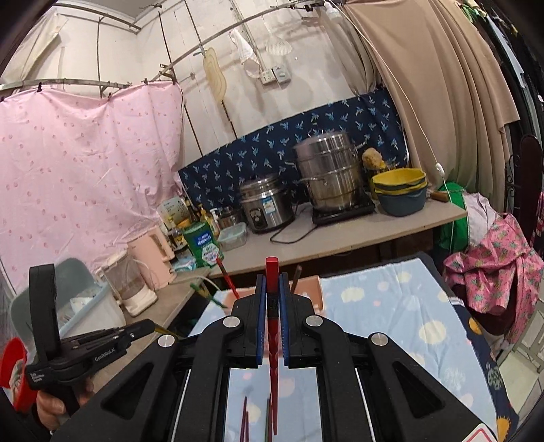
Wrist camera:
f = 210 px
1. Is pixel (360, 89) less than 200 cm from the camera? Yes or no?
Yes
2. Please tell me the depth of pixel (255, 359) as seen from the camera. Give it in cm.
Pixel (255, 359) is at a depth of 6.2 cm.
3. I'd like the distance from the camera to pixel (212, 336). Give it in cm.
Pixel (212, 336) appears at a camera distance of 6.6 cm.
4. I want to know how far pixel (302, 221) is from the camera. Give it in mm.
The z-distance from the camera to pixel (302, 221) is 1048 mm.
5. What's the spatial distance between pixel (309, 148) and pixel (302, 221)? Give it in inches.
The Euclidean distance from pixel (309, 148) to pixel (302, 221) measures 15.0 in.
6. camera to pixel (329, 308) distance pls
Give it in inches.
Relative to the camera, pixel (329, 308) sits at a depth of 18.5 in.
